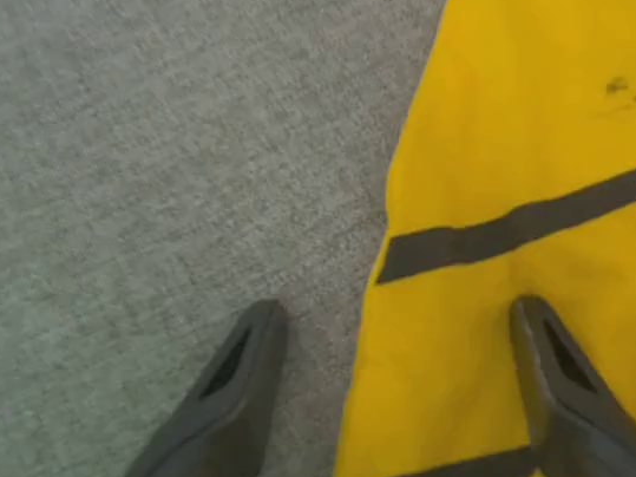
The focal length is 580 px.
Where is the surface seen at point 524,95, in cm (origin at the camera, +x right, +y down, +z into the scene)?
(4.1, -2.8, 11.0)

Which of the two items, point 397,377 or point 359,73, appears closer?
point 397,377

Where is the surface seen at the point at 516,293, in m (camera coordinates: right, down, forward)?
(0.034, 0.010, 0.097)

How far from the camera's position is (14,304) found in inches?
4.13

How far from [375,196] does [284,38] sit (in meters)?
0.043

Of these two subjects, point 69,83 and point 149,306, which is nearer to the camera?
point 149,306

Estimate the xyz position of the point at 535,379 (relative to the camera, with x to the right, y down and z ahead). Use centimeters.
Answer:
(3.1, 2.1, 8.1)

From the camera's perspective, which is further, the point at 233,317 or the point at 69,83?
the point at 69,83

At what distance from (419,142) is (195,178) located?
42mm

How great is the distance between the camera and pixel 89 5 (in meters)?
0.133

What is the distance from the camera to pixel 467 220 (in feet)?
0.335

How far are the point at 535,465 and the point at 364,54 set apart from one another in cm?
8.5

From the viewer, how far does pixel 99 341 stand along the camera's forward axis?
10.1 cm

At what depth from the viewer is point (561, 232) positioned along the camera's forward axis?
0.324ft

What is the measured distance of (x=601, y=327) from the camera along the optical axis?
9.2 centimetres

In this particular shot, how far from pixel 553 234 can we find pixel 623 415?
1.43 inches

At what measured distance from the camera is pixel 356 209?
0.349 feet

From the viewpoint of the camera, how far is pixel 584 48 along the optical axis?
111mm

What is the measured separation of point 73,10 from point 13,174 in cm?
4.1

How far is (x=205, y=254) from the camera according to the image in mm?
105
